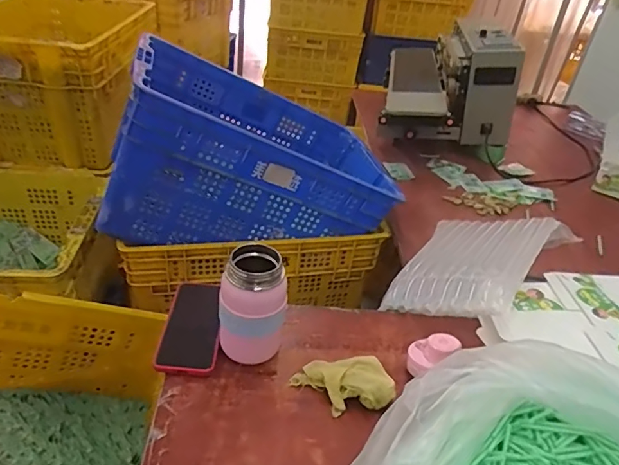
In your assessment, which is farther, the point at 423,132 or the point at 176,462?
the point at 423,132

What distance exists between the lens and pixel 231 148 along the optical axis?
885mm

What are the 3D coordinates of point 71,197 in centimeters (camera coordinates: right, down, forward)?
(-60.0, -8.7, 118.2)

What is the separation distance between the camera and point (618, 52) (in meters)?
1.946

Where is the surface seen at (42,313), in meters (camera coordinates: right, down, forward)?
(-0.438, 0.133, 0.764)

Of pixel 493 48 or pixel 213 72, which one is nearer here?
pixel 213 72

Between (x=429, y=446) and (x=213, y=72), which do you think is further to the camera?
(x=213, y=72)

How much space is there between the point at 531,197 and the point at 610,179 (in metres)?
0.229

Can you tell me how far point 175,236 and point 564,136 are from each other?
1.443 metres

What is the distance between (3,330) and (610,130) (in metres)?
1.483

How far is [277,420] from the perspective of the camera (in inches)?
21.80

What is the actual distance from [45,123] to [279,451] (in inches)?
39.99

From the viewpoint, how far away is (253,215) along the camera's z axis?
3.233ft

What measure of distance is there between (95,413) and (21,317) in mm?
238

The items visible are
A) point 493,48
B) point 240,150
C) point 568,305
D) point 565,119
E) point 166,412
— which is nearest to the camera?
point 166,412

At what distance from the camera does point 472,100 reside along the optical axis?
4.486ft

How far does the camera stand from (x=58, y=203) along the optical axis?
1183mm

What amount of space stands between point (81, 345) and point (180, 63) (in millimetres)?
692

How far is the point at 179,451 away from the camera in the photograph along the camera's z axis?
0.507m

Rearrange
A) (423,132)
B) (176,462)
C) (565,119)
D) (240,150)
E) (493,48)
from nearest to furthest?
(176,462) → (240,150) → (493,48) → (423,132) → (565,119)

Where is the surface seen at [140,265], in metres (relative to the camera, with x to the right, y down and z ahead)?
(-0.349, 0.069, 0.968)

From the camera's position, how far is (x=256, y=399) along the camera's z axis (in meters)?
0.580

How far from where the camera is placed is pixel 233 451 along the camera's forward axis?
0.512 m
